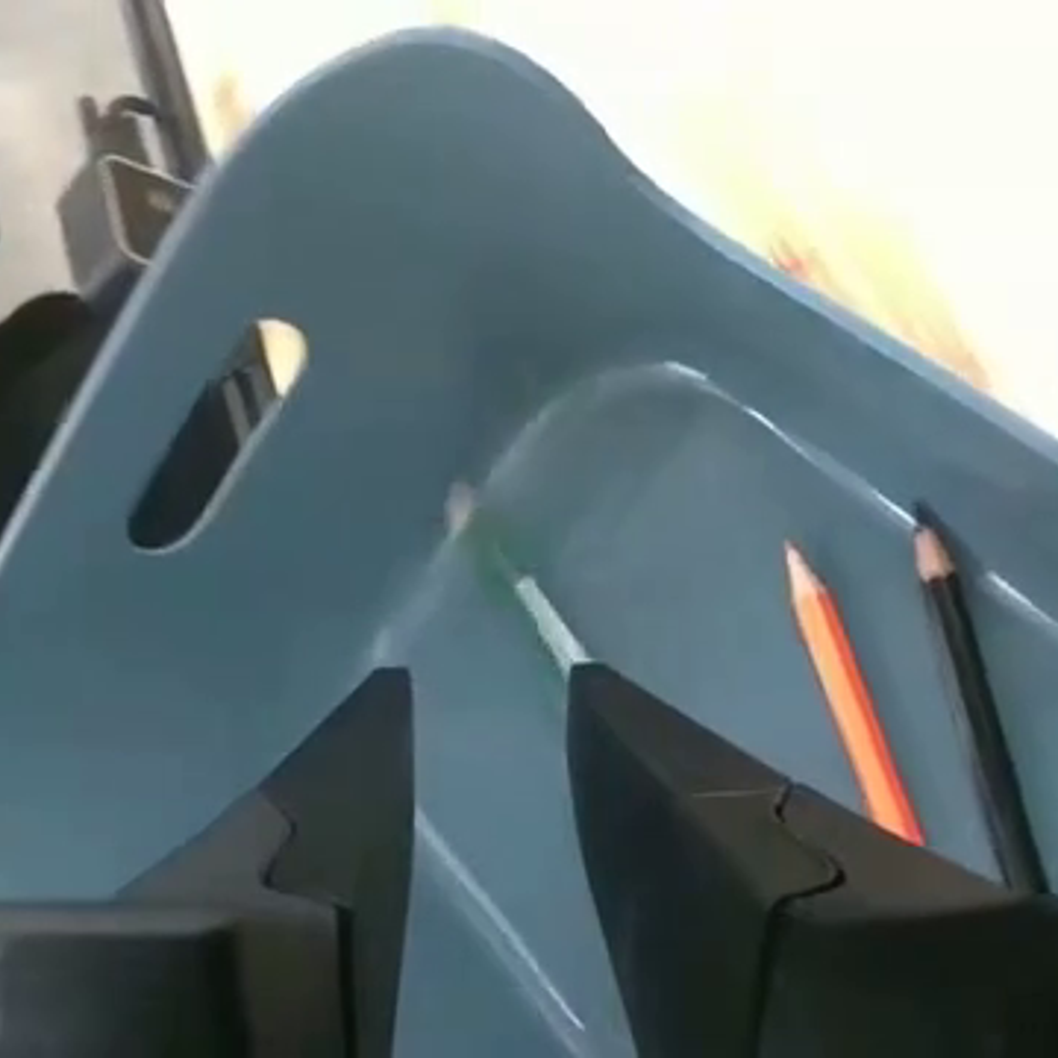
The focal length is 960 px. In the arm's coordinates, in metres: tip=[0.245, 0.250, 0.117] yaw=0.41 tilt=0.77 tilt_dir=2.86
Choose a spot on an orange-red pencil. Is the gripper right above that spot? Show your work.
Orange-red pencil: pixel (847, 715)
Going straight down, the gripper lands at: (793, 663)
Gap right in the picture ≈ 0.012 m
Gap up in the picture ≈ -0.011 m
Picture right, in the arm's axes = (cos(yaw), sin(yaw)) = (cos(0.41), sin(0.41)) = (0.917, 0.399)
Picture up, in the arm's axes = (-sin(yaw), cos(yaw)) = (-0.399, 0.917)
Move = gap right × picture right + gap up × picture up = 0.012 × (0.917, 0.399) + (-0.011) × (-0.399, 0.917) = (0.015, -0.005) m
New position = tip + move = (0.245, 0.250) + (0.015, -0.005) = (0.260, 0.245) m
Distance to move = √(0.015² + (-0.005)²) = 0.016 m
Lined up (within 0.02 m)? 0.016 < 0.02, so yes
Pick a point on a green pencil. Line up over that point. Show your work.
Green pencil: pixel (521, 601)
Going straight down, the gripper lands at: (793, 663)
Gap right in the picture ≈ -0.070 m
Gap up in the picture ≈ 0.015 m
Picture right, in the arm's axes = (cos(yaw), sin(yaw)) = (cos(0.41), sin(0.41)) = (0.917, 0.399)
Picture up, in the arm's axes = (-sin(yaw), cos(yaw)) = (-0.399, 0.917)
Move = gap right × picture right + gap up × picture up = -0.070 × (0.917, 0.399) + 0.015 × (-0.399, 0.917) = (-0.070, -0.014) m
New position = tip + move = (0.245, 0.250) + (-0.070, -0.014) = (0.175, 0.236) m
Distance to move = √((-0.070)² + (-0.014)²) = 0.071 m
Lined up to begin with (within 0.02 m)? 0.071 ≥ 0.02, so no
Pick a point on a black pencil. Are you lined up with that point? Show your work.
Black pencil: pixel (965, 700)
Going straight down, the gripper lands at: (793, 663)
Gap right in the picture ≈ 0.033 m
Gap up in the picture ≈ -0.007 m
Picture right, in the arm's axes = (cos(yaw), sin(yaw)) = (cos(0.41), sin(0.41)) = (0.917, 0.399)
Picture up, in the arm's axes = (-sin(yaw), cos(yaw)) = (-0.399, 0.917)
Move = gap right × picture right + gap up × picture up = 0.033 × (0.917, 0.399) + (-0.007) × (-0.399, 0.917) = (0.033, 0.007) m
New position = tip + move = (0.245, 0.250) + (0.033, 0.007) = (0.278, 0.257) m
Distance to move = √(0.033² + 0.007²) = 0.034 m
Lined up (within 0.02 m)? 0.034 ≥ 0.02, so no
